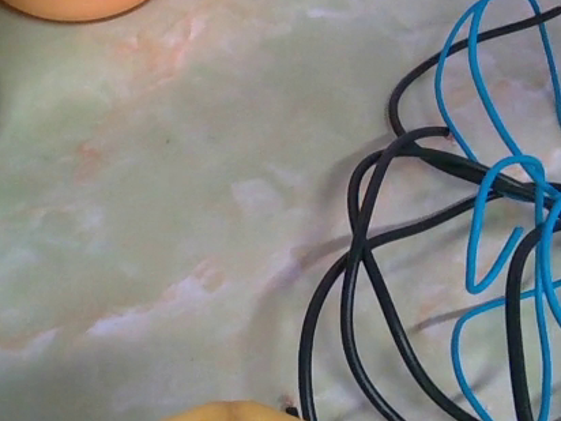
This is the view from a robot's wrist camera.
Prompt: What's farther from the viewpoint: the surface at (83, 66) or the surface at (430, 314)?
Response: The surface at (83, 66).

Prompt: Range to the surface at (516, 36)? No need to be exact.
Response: About 22 centimeters.

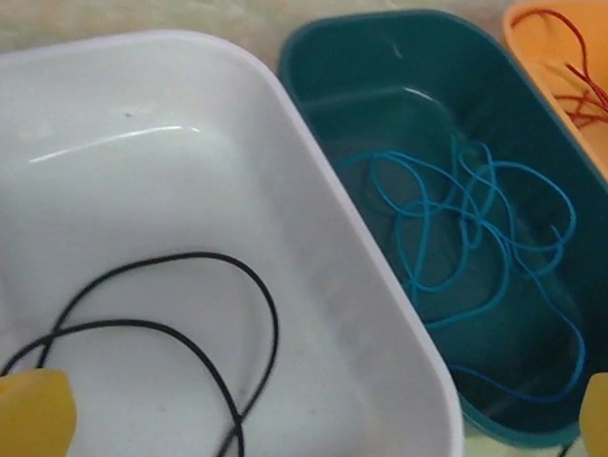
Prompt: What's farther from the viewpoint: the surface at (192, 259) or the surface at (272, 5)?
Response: The surface at (272, 5).

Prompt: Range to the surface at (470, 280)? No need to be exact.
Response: About 31 centimeters.

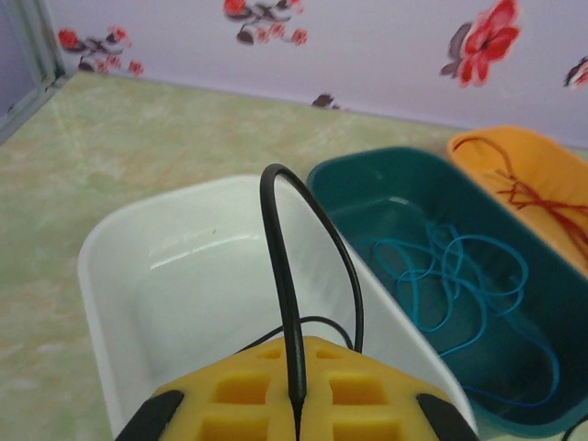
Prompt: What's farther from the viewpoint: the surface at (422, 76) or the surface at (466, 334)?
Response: The surface at (422, 76).

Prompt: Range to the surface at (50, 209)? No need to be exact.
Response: About 32 centimeters.

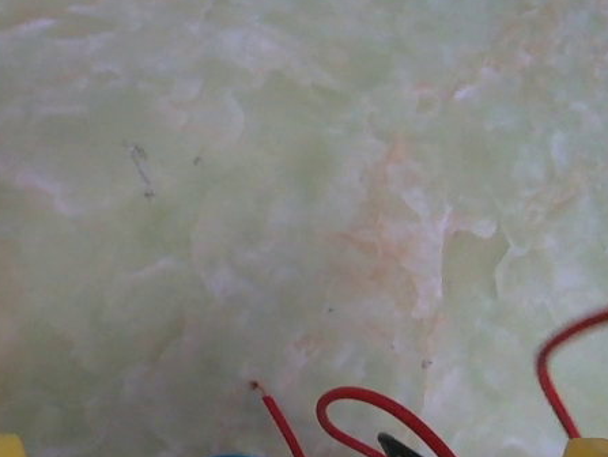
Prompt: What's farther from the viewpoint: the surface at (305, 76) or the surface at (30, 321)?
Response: The surface at (305, 76).

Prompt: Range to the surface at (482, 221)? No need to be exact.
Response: About 24 centimeters.

